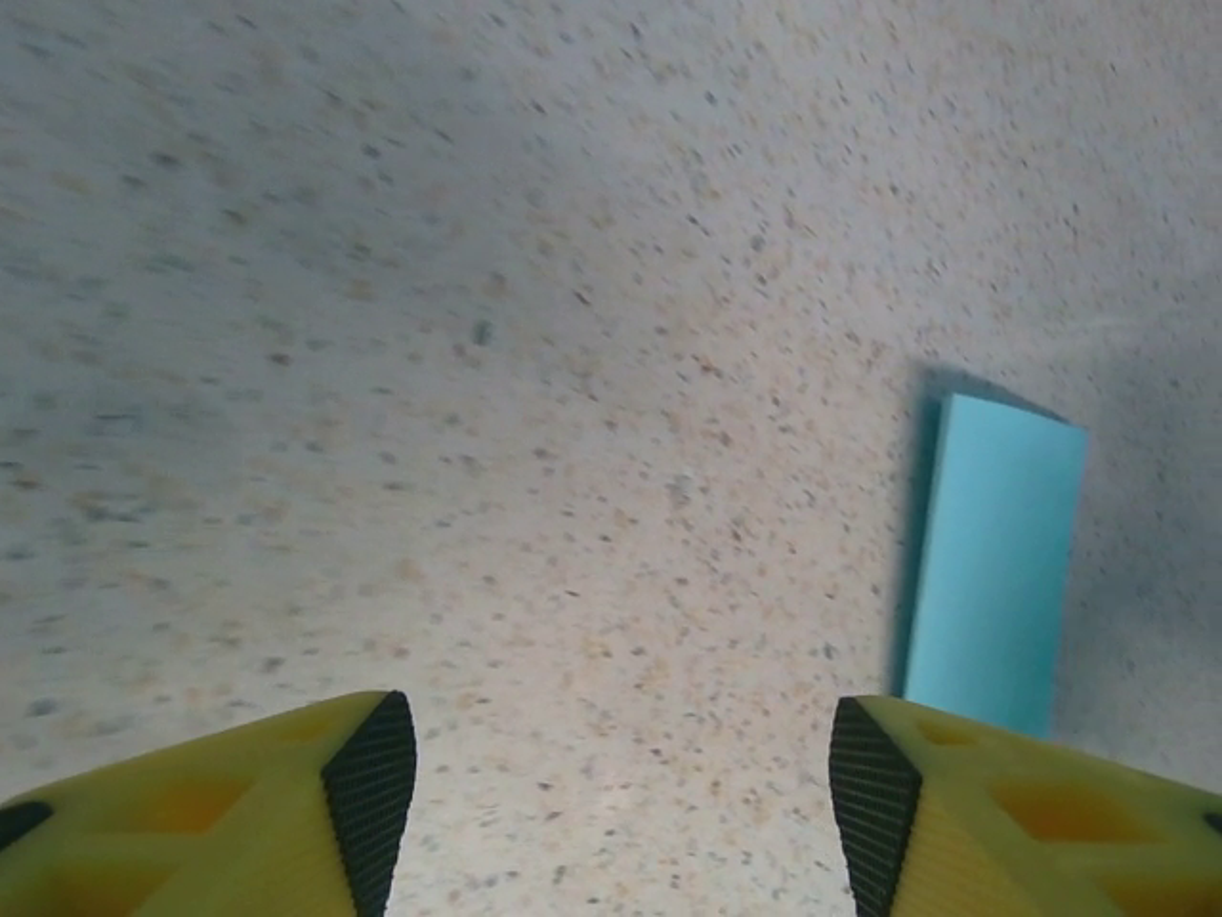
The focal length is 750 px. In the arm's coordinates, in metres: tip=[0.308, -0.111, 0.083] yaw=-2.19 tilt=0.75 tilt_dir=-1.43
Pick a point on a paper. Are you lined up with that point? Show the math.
Paper: pixel (995, 566)
Spot straight below the gripper: (426, 627)
Error right in the image ~ 0.198 m
Error up in the image ~ 0.000 m
Image right, in the arm's axes = (cos(yaw), sin(yaw)) = (cos(-2.19), sin(-2.19)) = (-0.580, -0.814)
Image up, in the arm's axes = (-sin(yaw), cos(yaw)) = (0.814, -0.580)
Move = error right * image right + error up * image up = 0.198 * (-0.580, -0.814) + 0.000 * (0.814, -0.580) = (-0.115, -0.161) m
Goal = tip + move = (0.308, -0.111) + (-0.115, -0.161) = (0.193, -0.272) m
Length of the move = sqrt((-0.115)**2 + (-0.161)**2) = 0.198 m
Lined up (within 0.02 m)? 0.198 >= 0.02, so no
